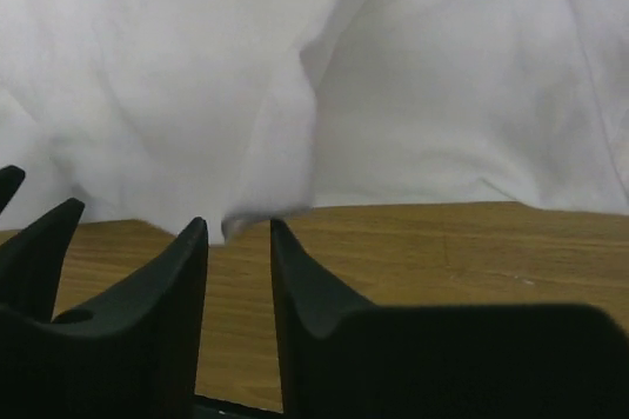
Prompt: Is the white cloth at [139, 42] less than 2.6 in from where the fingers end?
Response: no

